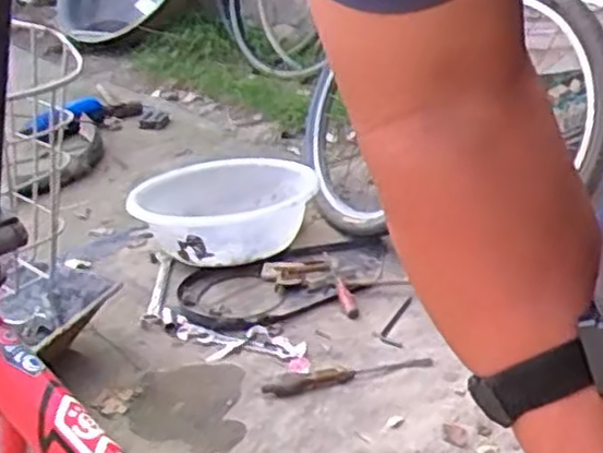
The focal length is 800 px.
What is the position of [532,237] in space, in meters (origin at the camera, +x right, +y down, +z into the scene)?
(0.094, 0.004, 0.323)

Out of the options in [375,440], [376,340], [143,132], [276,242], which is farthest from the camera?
[143,132]

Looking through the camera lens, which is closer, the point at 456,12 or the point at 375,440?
the point at 456,12

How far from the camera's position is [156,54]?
2274 mm

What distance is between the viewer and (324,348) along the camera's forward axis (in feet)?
3.801

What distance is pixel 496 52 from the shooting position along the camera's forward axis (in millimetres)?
317

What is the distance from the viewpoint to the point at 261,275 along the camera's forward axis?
1.330 m

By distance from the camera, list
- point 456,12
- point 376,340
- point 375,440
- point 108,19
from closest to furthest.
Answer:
point 456,12 < point 375,440 < point 376,340 < point 108,19

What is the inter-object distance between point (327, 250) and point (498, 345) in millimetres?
1041

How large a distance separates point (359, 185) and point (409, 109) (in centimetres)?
128.0

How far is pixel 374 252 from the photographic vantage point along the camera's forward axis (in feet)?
4.547

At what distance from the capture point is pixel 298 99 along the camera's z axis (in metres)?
2.091

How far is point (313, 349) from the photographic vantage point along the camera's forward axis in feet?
3.782

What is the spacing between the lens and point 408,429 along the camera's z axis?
101.2cm

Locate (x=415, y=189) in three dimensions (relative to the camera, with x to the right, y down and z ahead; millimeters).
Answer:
(45, -15, 317)

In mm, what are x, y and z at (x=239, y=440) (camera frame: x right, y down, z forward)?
(-78, 268, 998)

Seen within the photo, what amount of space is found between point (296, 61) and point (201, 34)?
0.940ft

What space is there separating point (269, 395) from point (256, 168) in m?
0.605

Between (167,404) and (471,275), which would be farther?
(167,404)

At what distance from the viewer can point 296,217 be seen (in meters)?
1.393

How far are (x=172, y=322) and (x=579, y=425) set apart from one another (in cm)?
95.0

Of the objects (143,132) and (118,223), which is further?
(143,132)

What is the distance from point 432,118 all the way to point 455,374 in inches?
33.50
